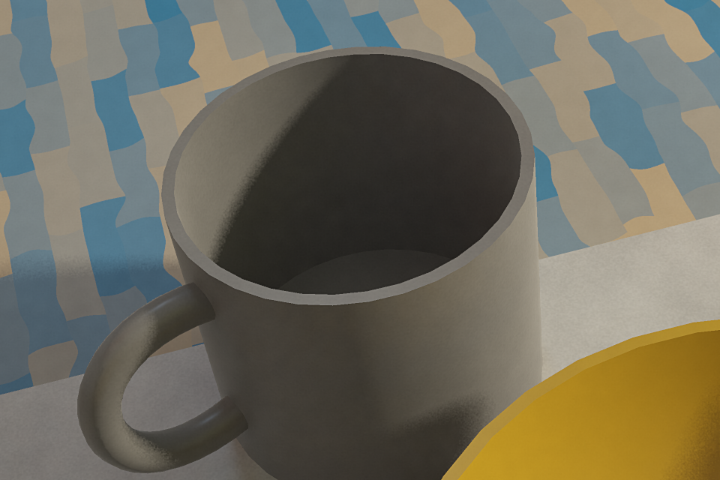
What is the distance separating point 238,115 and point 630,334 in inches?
4.73

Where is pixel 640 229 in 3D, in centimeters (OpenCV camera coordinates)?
(8.1, -0.3, 39.7)

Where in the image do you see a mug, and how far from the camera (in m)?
(335,220), 0.387 m

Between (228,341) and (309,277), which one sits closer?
(228,341)

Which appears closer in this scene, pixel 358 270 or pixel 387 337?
pixel 387 337

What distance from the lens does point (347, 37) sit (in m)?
0.476

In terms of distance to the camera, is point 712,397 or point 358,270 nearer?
point 712,397

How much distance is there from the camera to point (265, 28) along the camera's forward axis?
0.486 m

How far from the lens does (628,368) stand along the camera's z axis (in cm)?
30.5

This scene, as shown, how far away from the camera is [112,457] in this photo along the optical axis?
318 millimetres

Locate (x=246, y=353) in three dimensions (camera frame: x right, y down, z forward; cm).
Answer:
(-2.6, 2.6, 31.4)

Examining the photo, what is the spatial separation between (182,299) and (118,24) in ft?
0.710

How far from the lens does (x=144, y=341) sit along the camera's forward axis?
303 mm

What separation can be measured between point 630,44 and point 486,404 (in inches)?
6.83

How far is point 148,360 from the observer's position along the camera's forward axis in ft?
1.262

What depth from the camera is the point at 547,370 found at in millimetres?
365

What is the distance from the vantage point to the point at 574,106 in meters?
0.438

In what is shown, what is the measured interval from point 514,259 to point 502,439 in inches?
1.62
